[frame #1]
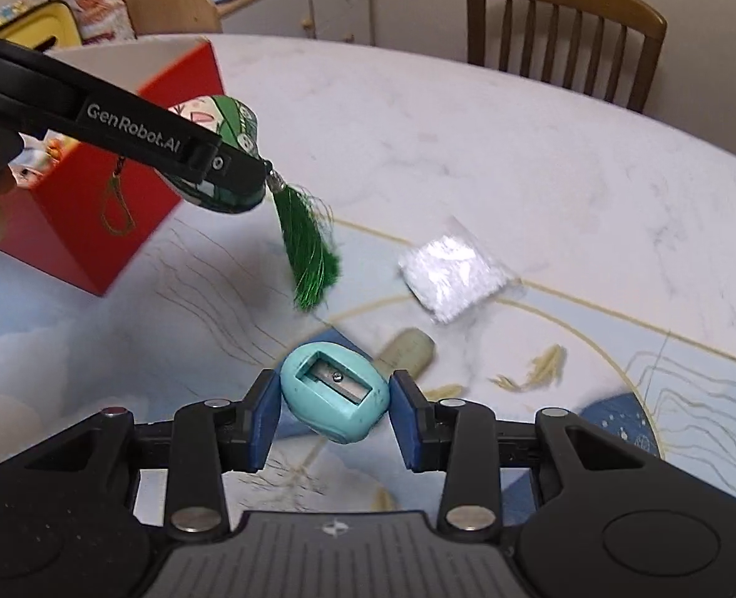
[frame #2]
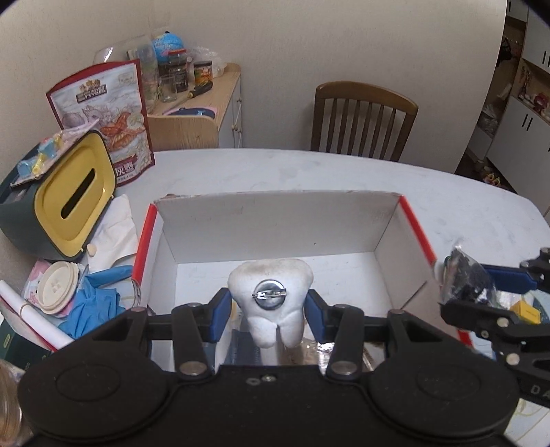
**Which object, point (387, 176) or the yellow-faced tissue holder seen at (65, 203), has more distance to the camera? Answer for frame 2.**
Point (387, 176)

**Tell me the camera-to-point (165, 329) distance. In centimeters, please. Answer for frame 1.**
28.6 centimeters

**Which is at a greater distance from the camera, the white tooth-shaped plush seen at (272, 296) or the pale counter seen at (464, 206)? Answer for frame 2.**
The pale counter

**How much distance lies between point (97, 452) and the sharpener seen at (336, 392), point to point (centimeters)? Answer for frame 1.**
7.7 centimeters

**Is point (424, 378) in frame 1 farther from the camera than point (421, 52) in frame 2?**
No

